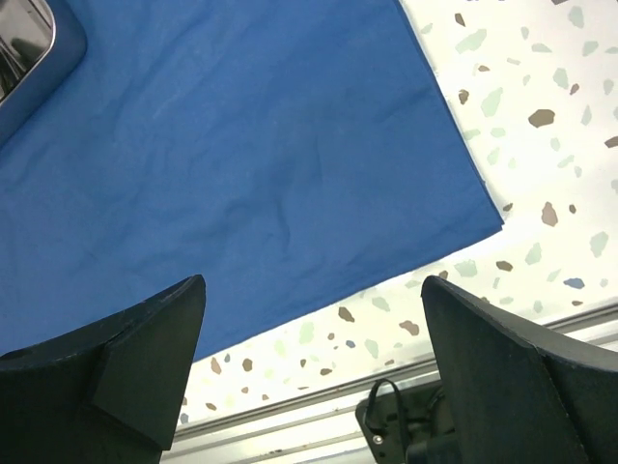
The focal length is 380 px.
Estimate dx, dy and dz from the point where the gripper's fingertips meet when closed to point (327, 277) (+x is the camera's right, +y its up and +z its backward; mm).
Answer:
(12, -21, -223)

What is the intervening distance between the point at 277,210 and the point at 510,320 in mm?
293

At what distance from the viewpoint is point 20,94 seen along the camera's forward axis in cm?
38.4

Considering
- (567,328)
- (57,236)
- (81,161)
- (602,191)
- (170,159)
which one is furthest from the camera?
(57,236)

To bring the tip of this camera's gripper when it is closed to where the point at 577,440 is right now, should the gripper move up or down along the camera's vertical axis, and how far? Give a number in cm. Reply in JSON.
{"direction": "down", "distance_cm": 1.7}

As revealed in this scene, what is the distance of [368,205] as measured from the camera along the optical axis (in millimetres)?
351

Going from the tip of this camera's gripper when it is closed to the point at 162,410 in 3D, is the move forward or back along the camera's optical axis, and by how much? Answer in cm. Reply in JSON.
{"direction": "back", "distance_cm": 4.1}

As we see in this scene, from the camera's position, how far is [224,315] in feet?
1.337

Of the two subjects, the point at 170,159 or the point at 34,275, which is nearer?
the point at 170,159

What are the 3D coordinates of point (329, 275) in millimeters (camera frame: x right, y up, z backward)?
(13, -36, -372)

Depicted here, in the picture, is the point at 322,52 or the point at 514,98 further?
the point at 322,52

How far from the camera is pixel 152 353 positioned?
0.101 metres

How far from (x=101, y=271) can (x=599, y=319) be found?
0.504 m

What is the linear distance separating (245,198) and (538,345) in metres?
0.325

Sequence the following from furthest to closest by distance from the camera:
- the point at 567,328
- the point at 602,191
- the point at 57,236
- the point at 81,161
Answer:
the point at 57,236 > the point at 81,161 > the point at 567,328 > the point at 602,191

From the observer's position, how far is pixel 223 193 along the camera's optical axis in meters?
0.381

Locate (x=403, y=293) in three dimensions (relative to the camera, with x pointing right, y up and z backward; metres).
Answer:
(0.082, -0.052, -0.360)

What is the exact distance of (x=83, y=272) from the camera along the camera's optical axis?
0.442m

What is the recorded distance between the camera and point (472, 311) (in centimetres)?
10.2

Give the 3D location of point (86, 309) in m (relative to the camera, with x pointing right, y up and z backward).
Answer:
(-0.276, -0.086, -0.451)

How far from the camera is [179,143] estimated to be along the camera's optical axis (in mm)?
384

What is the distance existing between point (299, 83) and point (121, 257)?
273 millimetres

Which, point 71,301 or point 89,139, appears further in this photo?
point 71,301

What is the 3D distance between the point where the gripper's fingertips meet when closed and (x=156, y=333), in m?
0.063

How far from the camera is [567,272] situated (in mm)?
323

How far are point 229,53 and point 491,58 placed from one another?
0.232 meters

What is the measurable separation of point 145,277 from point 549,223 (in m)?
0.406
